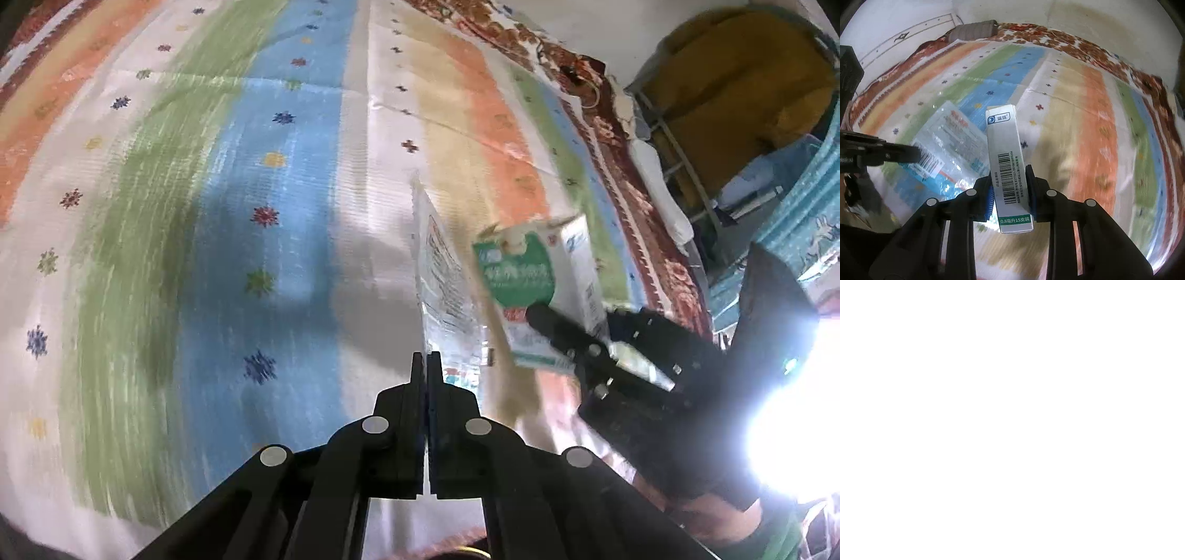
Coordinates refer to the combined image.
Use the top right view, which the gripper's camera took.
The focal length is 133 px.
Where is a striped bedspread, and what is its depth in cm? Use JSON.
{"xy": [1087, 108], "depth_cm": 33.3}
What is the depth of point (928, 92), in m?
0.36
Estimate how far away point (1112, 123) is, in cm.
30.4
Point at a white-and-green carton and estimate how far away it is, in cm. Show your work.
Position in the image: (1007, 165)
Edges: (990, 173), (1025, 166)
Apparent span = √((1025 − 990)² + (173 − 166)²) = 36 px
Physical span ≈ 2.5 cm
Depth = focal length × physical span / apparent span = 133 × 2.5 / 36 = 9.2 cm
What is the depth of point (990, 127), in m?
0.10
